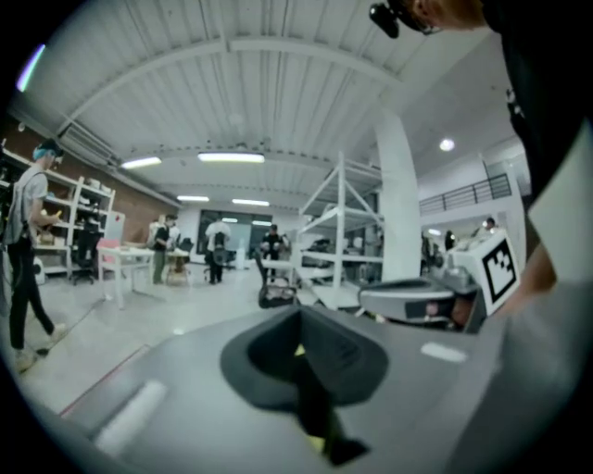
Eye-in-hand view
Looking at the spot at pixel (x=352, y=153) and the spot at pixel (x=334, y=129), the one further back is the spot at pixel (x=352, y=153).
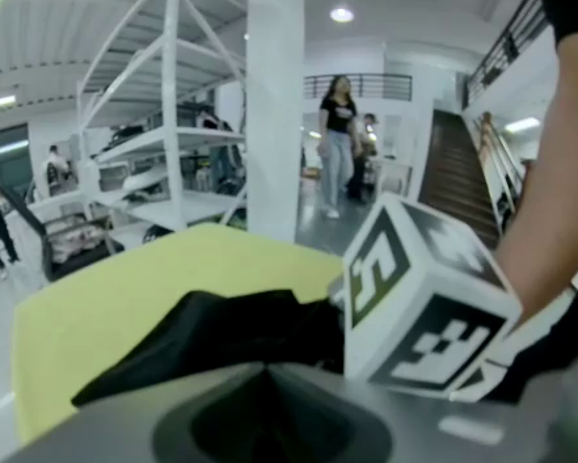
Looking at the spot at pixel (x=240, y=200) and the spot at pixel (x=423, y=180), the one further back is the spot at pixel (x=423, y=180).
